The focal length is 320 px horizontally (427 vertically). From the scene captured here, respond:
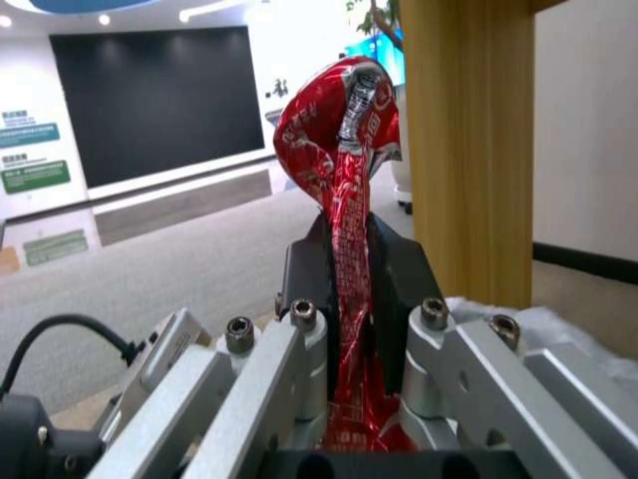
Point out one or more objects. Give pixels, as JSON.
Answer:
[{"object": "crushed red can", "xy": [345, 200]}]

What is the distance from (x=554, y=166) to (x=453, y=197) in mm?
581

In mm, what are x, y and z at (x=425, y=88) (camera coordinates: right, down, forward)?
(201, -216, 618)

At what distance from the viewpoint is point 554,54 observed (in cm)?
96.2

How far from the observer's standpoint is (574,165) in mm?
977

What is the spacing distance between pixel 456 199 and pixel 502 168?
6.34 inches

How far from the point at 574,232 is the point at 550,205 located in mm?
97

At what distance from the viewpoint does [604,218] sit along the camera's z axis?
938 millimetres

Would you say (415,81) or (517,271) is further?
(517,271)

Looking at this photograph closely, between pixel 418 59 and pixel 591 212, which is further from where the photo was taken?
pixel 591 212

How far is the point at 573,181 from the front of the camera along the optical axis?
0.989m

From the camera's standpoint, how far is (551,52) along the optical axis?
3.182 feet

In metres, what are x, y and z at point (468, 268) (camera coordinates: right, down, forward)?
(0.341, 0.050, 0.748)

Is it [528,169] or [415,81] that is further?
[528,169]

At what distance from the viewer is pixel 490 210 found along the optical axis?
760 mm

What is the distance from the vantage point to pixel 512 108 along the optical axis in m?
0.756

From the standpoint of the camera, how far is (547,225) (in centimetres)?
108.0

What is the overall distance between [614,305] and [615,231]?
0.233m
